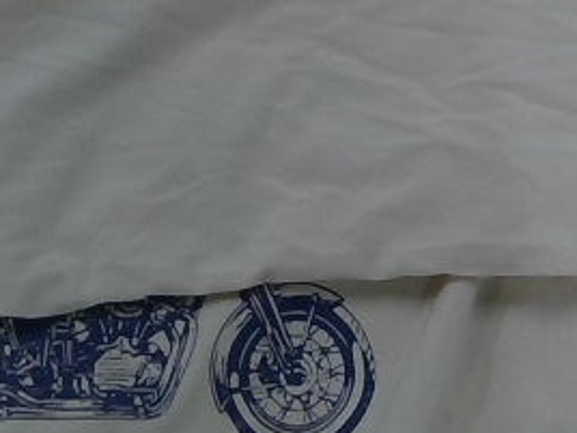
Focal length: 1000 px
How far off is the surface at (74, 113) from whoever took this picture (cm)? A rough figure will do.
35
Now find how far the surface at (442, 136) is from the surface at (74, 113). [cm] A rough figure will do.
13
How far away does the surface at (446, 89) sit from the point where this was shot (cm)? A rough figure will do.
33
Estimate depth: the surface at (554, 309). [cm] A rough figure will do.
31
Say the depth of the surface at (442, 136). [cm] A rough figure will do.
33
How far into the scene is the surface at (575, 244), counting from the camera (cm)? A rough figure will do.
31
At what distance from the camera does the surface at (35, 343) appear (cm)? A rough figure will do.
33
